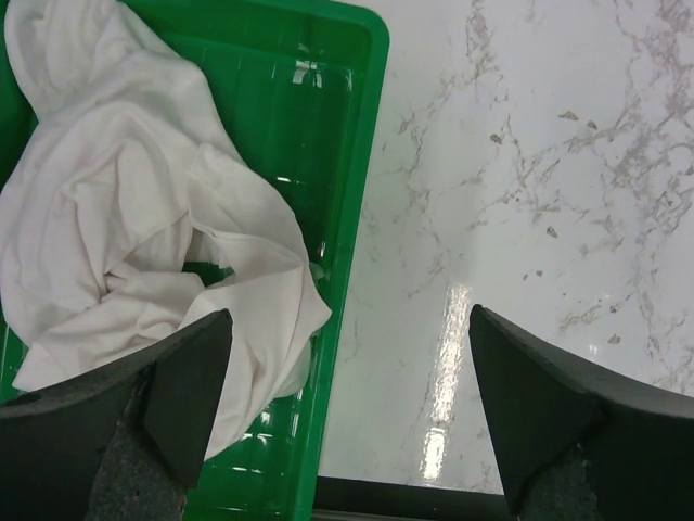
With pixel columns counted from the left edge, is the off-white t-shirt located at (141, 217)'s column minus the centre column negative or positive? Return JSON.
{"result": "negative"}

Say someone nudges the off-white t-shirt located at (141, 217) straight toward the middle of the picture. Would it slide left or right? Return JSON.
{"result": "right"}

